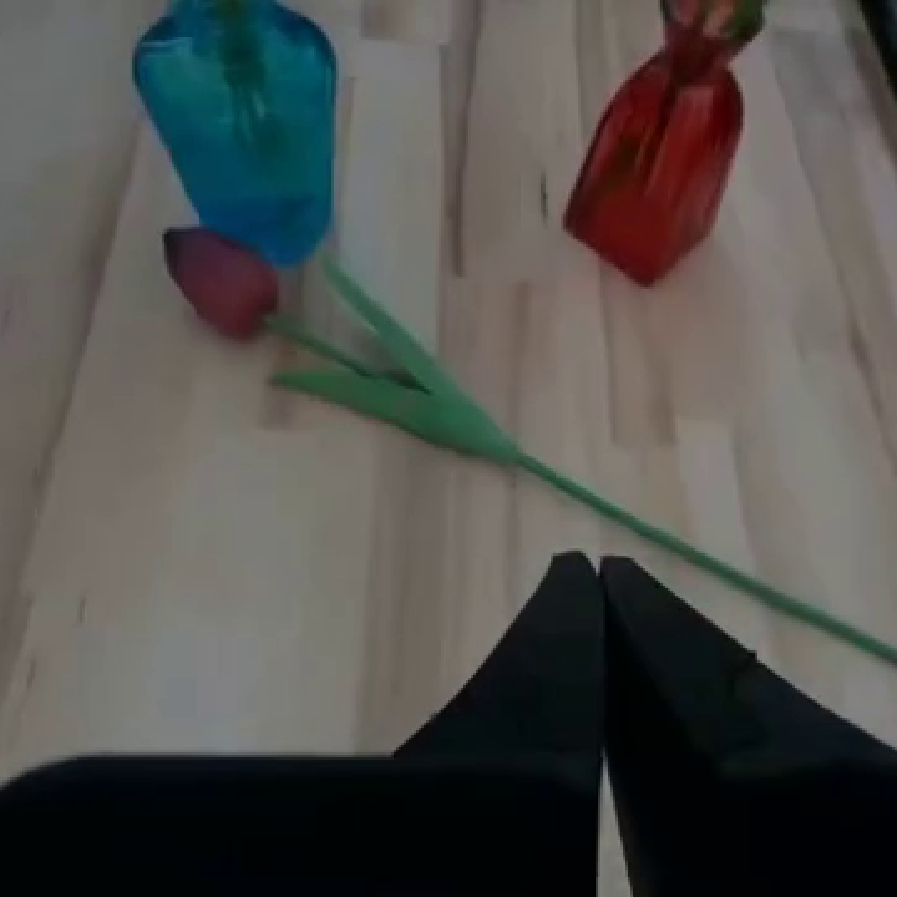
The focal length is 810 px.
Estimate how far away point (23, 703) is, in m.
0.246
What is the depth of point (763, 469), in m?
0.319
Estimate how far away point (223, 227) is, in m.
0.302
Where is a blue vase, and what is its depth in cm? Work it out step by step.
Location: (235, 63)
Edges: (160, 133), (335, 133)
Apparent size = 335 - 160 = 175 px
Actual size: about 5.9 cm
Distance from the camera = focal length * actual size / apparent size = 810 * 5.9 / 175 = 27.3 cm
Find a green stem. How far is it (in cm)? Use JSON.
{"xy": [711, 564], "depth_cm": 29.4}
